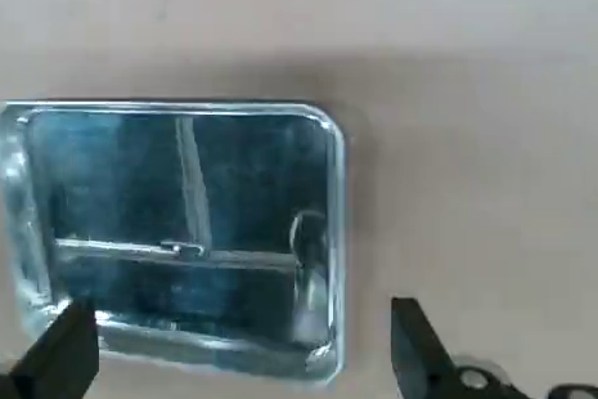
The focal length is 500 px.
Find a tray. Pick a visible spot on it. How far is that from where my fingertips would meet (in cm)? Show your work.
Where the fingertips would meet: at (248, 301), depth ≈ 15.6 cm
Tray: at (170, 233), depth ≈ 37.8 cm
Forward = object depth − fingertip depth = 37.8 − 15.6 = 22.2 cm
Right of the fingertips ≈ -7.1 cm
Down from the fingertips ≈ 2.6 cm
Distance = √(forward² + right² + down²) = √(22.2² + (-7.1)² + 2.6²) = 23.5 cm
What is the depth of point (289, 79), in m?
0.331
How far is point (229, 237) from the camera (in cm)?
36.6
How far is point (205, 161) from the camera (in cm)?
35.6
